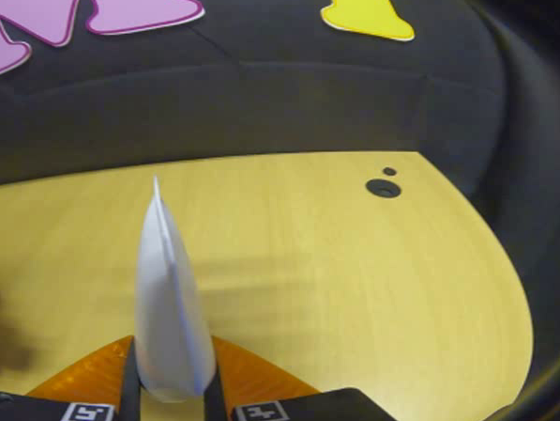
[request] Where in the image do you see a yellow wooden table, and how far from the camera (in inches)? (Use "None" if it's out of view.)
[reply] [314, 261], 11.9in
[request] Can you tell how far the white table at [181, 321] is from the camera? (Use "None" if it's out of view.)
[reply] None
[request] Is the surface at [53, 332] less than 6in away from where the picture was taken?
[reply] no
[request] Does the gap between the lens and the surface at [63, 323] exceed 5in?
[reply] yes
